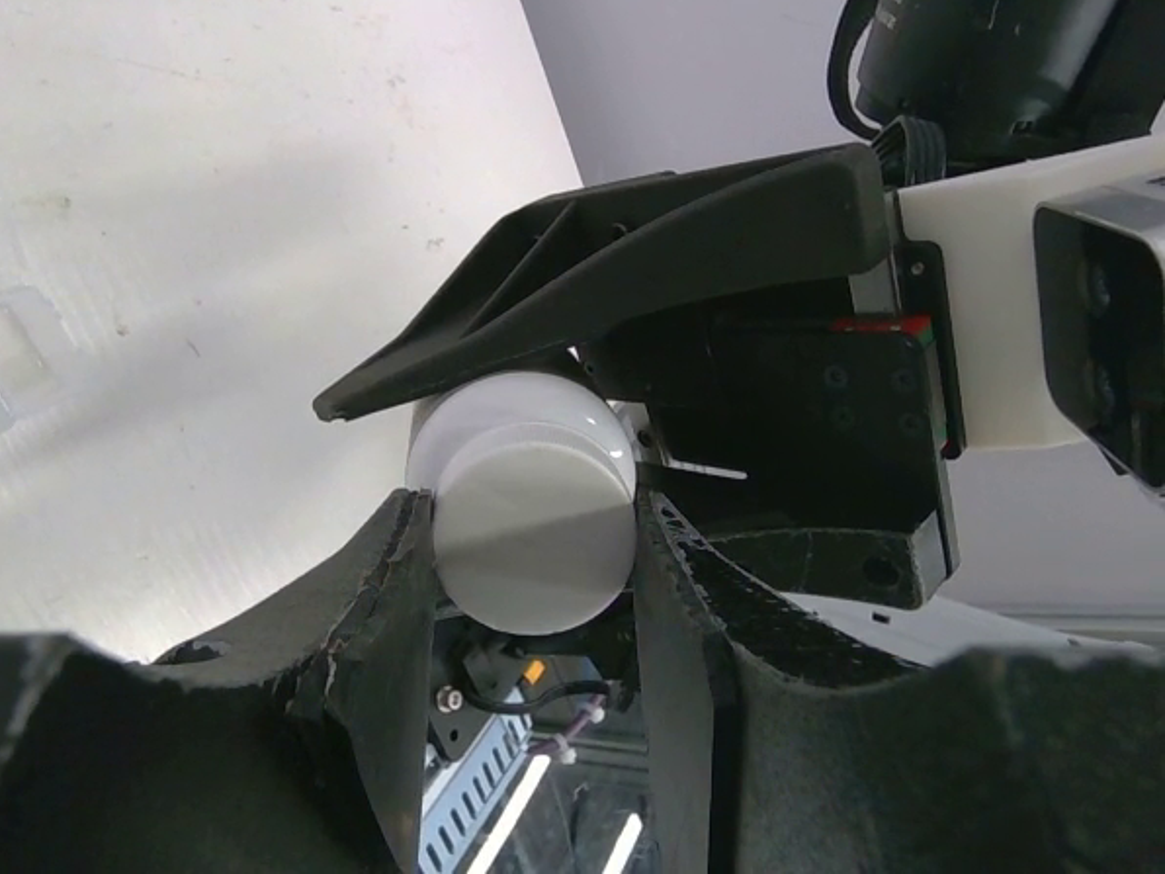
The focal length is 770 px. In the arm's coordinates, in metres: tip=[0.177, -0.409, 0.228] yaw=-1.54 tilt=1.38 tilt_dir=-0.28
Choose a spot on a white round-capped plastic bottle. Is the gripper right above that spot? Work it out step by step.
White round-capped plastic bottle: pixel (524, 458)
Where the gripper would land: (540, 505)
Gap right in the image ≈ -0.014 m
Gap up in the image ≈ 0.004 m
Image right, in the arm's axes = (cos(yaw), sin(yaw)) = (cos(-1.54), sin(-1.54)) = (0.031, -1.000)
Image up, in the arm's axes = (-sin(yaw), cos(yaw)) = (1.000, 0.031)
Move = gap right · image right + gap up · image up = -0.014 · (0.031, -1.000) + 0.004 · (1.000, 0.031) = (0.004, 0.014) m
Target = tip + move = (0.177, -0.409) + (0.004, 0.014) = (0.181, -0.395) m
Length of the move = √(0.004² + 0.014²) = 0.015 m
Lined up (within 0.02 m)? 0.015 < 0.02, so yes
